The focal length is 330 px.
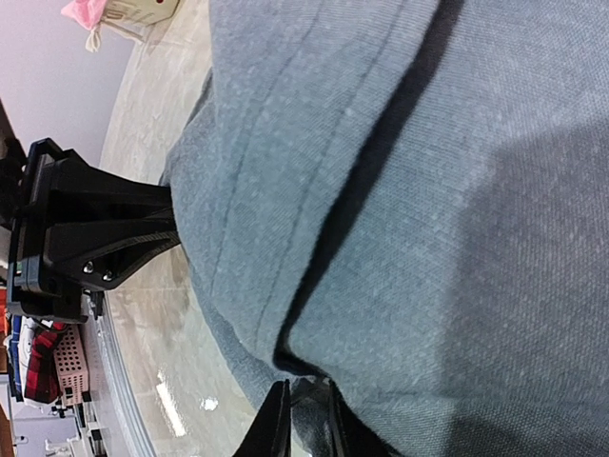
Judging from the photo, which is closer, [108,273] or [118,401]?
[108,273]

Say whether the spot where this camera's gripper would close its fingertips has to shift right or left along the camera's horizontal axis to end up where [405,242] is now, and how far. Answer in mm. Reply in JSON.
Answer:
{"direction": "right", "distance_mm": 20}

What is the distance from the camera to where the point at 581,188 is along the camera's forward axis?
4.2cm

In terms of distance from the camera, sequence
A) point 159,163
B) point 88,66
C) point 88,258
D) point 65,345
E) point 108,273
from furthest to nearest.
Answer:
point 65,345, point 88,66, point 159,163, point 108,273, point 88,258

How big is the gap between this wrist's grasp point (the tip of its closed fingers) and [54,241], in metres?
0.133

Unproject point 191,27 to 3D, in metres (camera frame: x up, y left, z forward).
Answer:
(0.175, 0.100, 0.234)

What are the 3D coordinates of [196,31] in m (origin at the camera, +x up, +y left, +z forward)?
(0.161, 0.090, 0.223)

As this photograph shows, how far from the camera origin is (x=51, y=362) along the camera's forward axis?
0.551 meters

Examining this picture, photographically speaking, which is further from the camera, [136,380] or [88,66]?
[88,66]

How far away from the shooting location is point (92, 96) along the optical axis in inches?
19.34

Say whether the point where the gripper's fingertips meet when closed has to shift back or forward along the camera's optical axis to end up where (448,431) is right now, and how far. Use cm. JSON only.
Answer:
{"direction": "back", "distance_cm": 3.3}

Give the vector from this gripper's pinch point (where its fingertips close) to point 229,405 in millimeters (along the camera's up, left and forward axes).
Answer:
(-40, 41, 56)

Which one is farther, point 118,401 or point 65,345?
point 65,345

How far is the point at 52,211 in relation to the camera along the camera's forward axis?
0.133 m

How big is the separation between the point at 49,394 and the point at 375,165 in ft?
2.735

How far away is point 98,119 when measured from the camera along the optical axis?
1.720 feet

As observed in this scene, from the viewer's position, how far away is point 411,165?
6.6cm

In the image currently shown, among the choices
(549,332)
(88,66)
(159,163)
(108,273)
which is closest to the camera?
(549,332)

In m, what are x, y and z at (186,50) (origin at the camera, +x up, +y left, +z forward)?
(0.147, 0.099, 0.232)

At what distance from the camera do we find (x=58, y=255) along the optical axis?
0.122m

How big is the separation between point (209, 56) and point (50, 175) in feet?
0.421

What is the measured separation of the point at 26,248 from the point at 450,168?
18.0cm

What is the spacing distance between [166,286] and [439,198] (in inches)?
7.95

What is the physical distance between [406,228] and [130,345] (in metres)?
0.325

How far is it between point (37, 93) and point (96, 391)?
615 millimetres

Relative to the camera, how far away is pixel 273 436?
63 millimetres

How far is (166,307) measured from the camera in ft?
0.695
